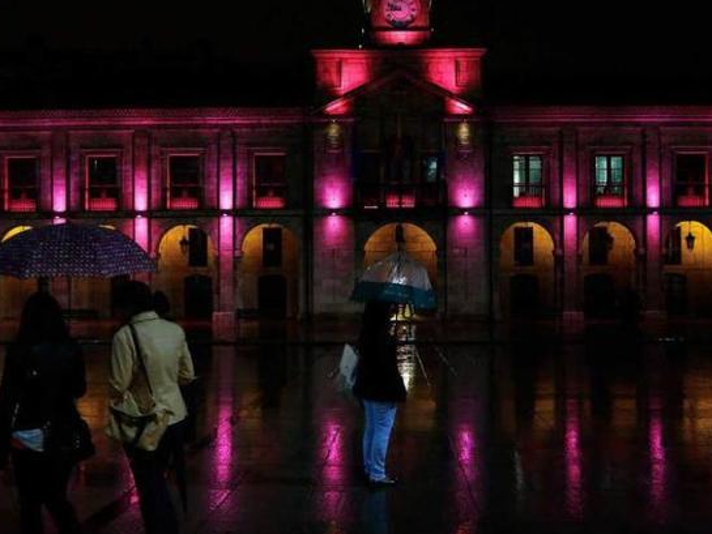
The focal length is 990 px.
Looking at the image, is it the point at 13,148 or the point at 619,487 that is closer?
the point at 619,487

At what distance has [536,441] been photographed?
1165 cm

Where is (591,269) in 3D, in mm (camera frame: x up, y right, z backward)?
(-118, 10482, -43967)

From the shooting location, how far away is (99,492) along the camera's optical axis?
29.6 feet

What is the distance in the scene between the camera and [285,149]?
43.0 meters

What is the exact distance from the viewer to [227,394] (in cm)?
1698

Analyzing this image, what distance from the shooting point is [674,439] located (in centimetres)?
1170

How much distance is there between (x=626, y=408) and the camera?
1476 centimetres

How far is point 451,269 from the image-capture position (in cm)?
4185

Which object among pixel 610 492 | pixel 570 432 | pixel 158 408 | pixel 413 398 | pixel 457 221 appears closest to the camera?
pixel 158 408

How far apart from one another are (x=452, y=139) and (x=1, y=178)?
65.0 feet

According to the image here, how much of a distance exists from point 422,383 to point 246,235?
1023 inches

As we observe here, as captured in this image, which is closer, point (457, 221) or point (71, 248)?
point (71, 248)

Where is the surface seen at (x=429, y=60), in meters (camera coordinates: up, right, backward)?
(8.74, 3.10, -41.86)

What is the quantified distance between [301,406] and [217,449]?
4.13 meters

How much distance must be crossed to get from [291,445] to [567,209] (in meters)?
32.3

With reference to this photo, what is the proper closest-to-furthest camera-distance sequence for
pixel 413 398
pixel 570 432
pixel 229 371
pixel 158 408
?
1. pixel 158 408
2. pixel 570 432
3. pixel 413 398
4. pixel 229 371

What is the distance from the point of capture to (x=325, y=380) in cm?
1960

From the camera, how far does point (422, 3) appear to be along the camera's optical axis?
42326 mm

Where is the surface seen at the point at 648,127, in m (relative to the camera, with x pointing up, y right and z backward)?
(6.01, 12.58, -42.21)

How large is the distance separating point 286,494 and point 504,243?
118 feet

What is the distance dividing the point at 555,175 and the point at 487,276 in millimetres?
5254
